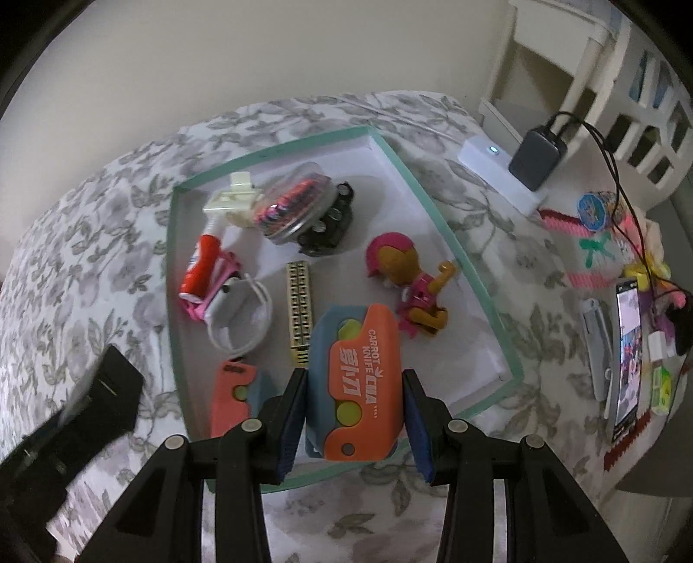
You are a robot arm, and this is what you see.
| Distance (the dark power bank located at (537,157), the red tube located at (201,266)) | 13.1 inches |
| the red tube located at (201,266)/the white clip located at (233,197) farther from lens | the white clip |
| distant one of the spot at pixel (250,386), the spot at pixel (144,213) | the spot at pixel (144,213) |
